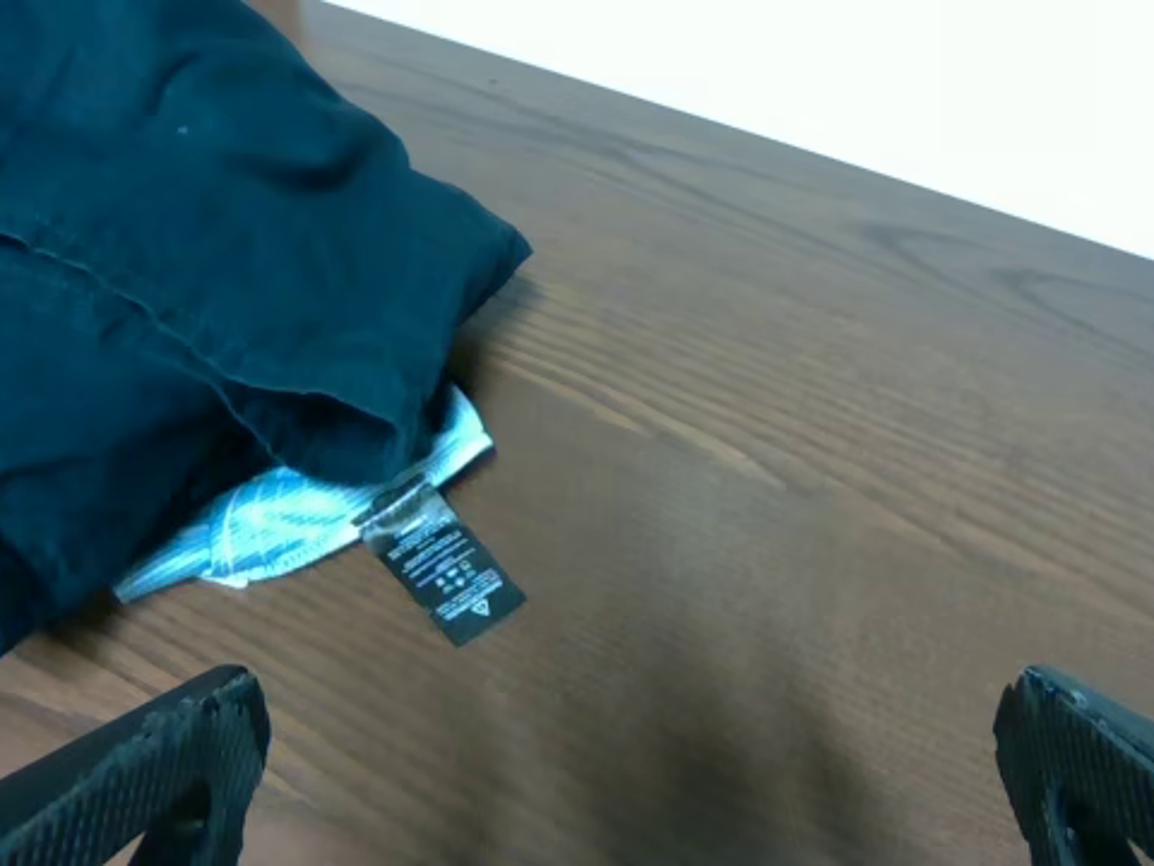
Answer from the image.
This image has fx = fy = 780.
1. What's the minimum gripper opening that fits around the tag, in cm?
2.8
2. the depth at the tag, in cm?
27.6
